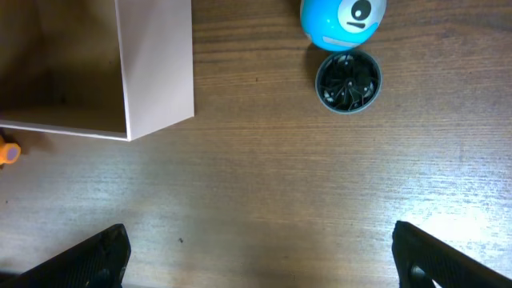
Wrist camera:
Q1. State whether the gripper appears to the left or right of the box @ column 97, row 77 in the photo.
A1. Right

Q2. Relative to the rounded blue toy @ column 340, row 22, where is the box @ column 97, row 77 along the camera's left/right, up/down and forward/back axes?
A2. Left by 236 mm / down by 6 mm / forward by 119 mm

